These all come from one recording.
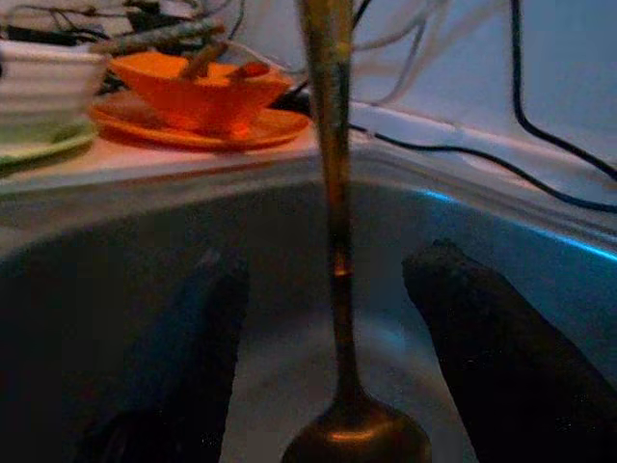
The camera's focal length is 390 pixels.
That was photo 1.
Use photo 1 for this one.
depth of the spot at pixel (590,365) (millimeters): 62
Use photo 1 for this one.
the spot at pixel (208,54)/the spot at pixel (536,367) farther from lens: spot at pixel (208,54)
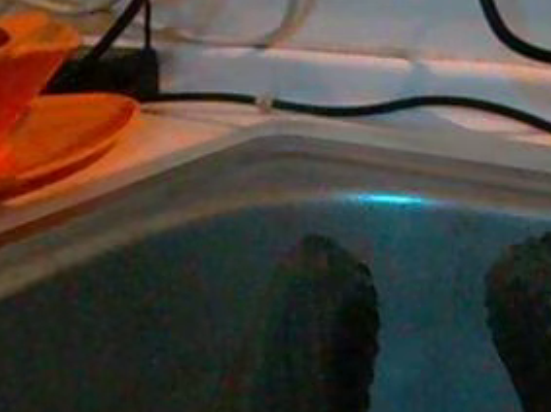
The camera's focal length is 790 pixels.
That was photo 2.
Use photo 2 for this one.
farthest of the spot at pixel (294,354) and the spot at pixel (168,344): spot at pixel (168,344)
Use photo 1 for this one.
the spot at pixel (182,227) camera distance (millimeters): 246
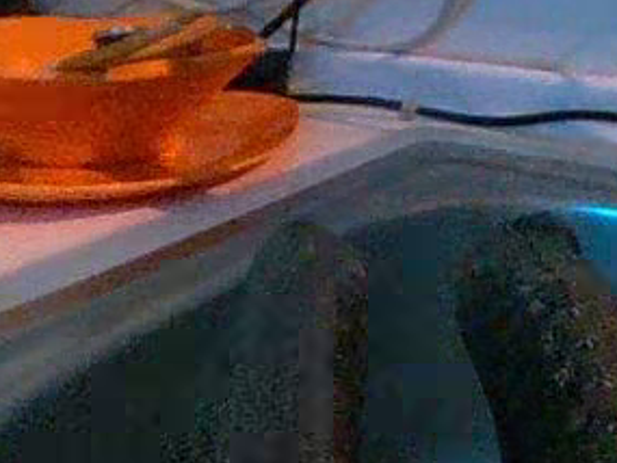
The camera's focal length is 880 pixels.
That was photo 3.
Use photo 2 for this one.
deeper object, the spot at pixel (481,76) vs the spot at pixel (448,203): spot at pixel (481,76)
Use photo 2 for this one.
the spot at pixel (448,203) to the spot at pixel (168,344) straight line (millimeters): 128
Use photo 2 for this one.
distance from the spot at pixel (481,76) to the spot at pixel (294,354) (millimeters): 347
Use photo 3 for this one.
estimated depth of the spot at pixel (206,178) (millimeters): 394
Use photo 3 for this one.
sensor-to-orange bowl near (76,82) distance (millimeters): 360
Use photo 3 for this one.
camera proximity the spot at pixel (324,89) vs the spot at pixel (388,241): spot at pixel (388,241)
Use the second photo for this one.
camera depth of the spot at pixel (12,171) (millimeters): 361
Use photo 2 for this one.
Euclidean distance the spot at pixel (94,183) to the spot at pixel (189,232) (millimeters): 65
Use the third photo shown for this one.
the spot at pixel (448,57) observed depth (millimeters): 517
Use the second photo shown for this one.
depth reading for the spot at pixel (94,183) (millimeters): 368
